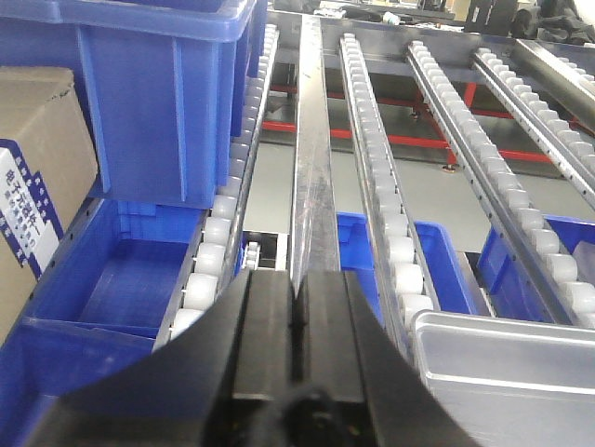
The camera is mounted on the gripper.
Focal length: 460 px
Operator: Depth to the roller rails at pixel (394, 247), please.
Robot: About 15.2in.
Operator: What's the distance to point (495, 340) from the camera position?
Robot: About 12.5in.
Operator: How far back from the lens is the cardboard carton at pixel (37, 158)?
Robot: About 11.7in.
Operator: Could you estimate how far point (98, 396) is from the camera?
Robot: About 2.4in.
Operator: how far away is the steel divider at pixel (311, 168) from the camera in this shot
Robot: About 20.8in.
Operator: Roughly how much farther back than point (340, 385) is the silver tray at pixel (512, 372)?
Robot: About 9.2in.
